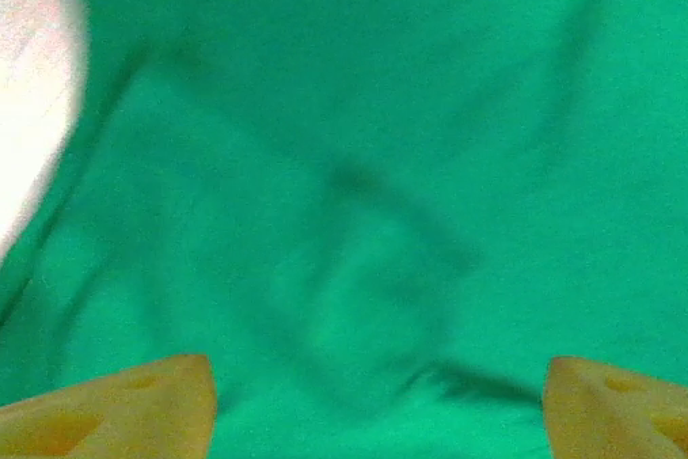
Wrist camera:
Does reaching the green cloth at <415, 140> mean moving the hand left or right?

Right.

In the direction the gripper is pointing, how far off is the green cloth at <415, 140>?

15.5 centimeters.

